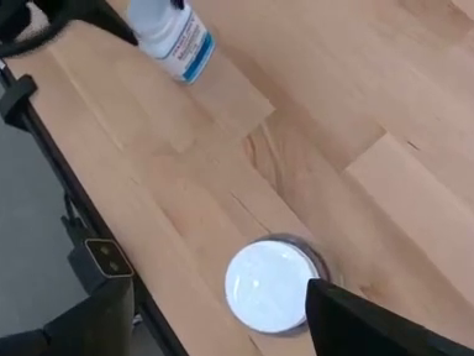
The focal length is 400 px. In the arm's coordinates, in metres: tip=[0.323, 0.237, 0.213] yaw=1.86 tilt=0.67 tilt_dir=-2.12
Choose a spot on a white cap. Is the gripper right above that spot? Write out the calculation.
White cap: at (270, 271)
Going straight down, the gripper lands at: (336, 280)
Offset right in the image ≈ -0.018 m
Offset up in the image ≈ 0.006 m
Image right, in the arm's axes = (cos(yaw), sin(yaw)) = (cos(1.86), sin(1.86)) = (-0.285, 0.958)
Image up, in the arm's axes = (-sin(yaw), cos(yaw)) = (-0.958, -0.285)
Move = offset right * image right + offset up * image up = -0.018 * (-0.285, 0.958) + 0.006 * (-0.958, -0.285) = (-0.001, -0.019) m
Target = tip + move = (0.323, 0.237) + (-0.001, -0.019) = (0.322, 0.218) m
Length of the move = sqrt((-0.001)^2 + (-0.019)^2) = 0.019 m
Lined up (within 0.02 m)? 0.019 < 0.02, so yes
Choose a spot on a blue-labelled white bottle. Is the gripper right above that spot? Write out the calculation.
Blue-labelled white bottle: at (174, 37)
Going straight down, the gripper lands at: (336, 280)
Offset right in the image ≈ -0.109 m
Offset up in the image ≈ 0.196 m
Image right, in the arm's axes = (cos(yaw), sin(yaw)) = (cos(1.86), sin(1.86)) = (-0.285, 0.958)
Image up, in the arm's axes = (-sin(yaw), cos(yaw)) = (-0.958, -0.285)
Move = offset right * image right + offset up * image up = -0.109 * (-0.285, 0.958) + 0.196 * (-0.958, -0.285) = (-0.157, -0.160) m
Target = tip + move = (0.323, 0.237) + (-0.157, -0.160) = (0.166, 0.077) m
Length of the move = sqrt((-0.157)^2 + (-0.160)^2) = 0.224 m
Lined up (within 0.02 m)? 0.224 >= 0.02, so no
